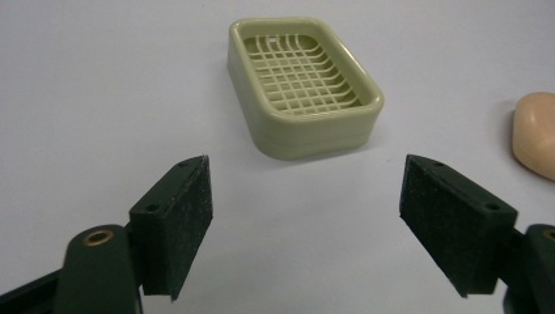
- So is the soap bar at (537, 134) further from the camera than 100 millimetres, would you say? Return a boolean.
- True
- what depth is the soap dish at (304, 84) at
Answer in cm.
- Around 20.9 centimetres.
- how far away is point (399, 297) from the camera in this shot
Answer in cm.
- Around 13.6 centimetres.
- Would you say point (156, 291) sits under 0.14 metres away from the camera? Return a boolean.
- True
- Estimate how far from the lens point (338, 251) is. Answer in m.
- Around 0.147 metres.
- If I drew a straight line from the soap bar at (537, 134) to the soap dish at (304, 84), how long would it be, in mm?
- Around 168 millimetres.
